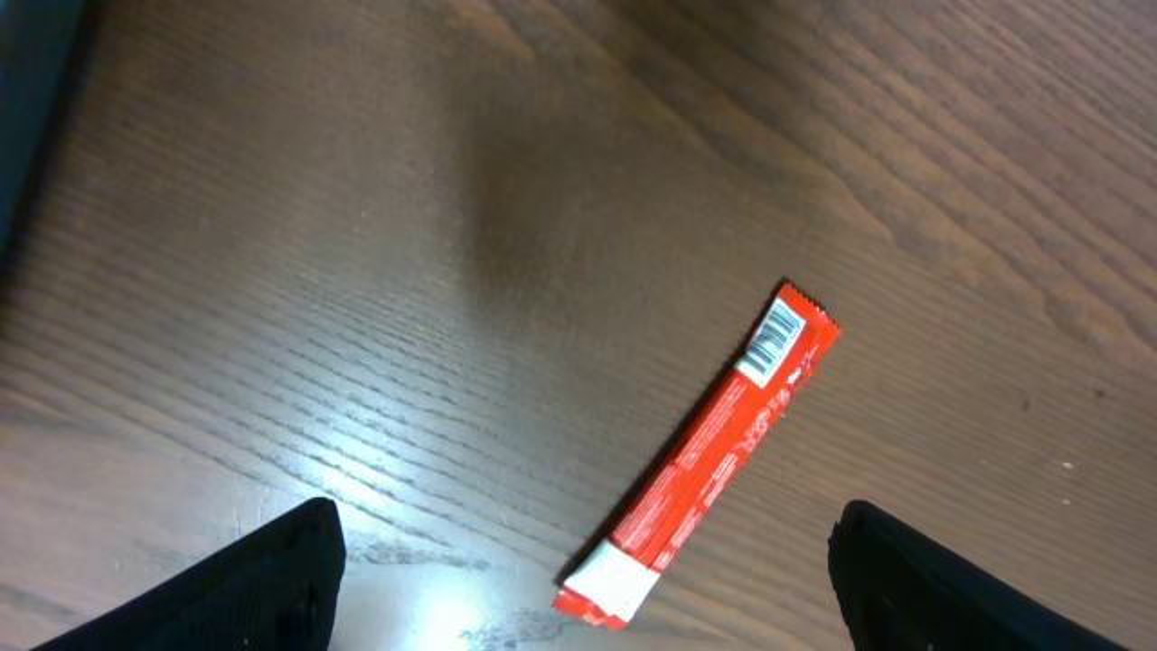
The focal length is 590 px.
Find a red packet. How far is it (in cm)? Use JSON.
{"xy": [604, 590], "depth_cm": 23.2}
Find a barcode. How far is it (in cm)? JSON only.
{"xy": [781, 328], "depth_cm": 23.1}
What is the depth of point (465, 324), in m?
0.219
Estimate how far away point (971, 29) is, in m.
0.235
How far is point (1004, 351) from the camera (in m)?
0.255
